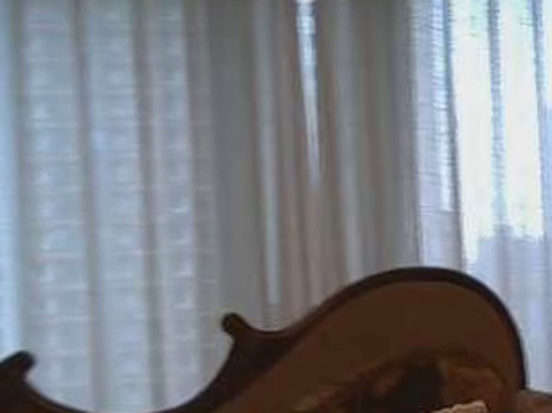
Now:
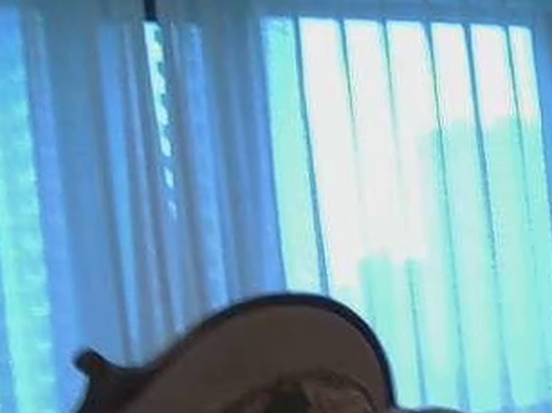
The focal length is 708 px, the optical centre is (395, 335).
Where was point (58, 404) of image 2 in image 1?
[199, 362]
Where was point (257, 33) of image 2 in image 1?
[405, 5]
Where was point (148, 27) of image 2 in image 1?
[301, 1]
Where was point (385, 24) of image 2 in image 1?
out of view
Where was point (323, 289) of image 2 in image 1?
[458, 265]
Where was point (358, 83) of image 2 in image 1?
[504, 56]
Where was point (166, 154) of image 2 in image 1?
[311, 126]
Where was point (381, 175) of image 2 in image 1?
[522, 151]
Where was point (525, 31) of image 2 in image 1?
out of view
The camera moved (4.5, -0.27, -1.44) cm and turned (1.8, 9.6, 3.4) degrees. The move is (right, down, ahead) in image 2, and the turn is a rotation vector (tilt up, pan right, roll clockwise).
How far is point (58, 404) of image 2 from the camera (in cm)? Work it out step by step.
Same point in image 1: (199, 362)
Lens distortion: small
Without the rotation = (199, 362) rotated by (-1.8, -9.6, -3.4) degrees = (66, 403)
Parallax in x = 66 - 58 = 8 px, too small to triangulate
Estimated depth: about 234.0 cm
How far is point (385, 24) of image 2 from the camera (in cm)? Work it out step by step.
Same point in image 1: out of view, so can't triangulate
Estimated depth: about 275.9 cm
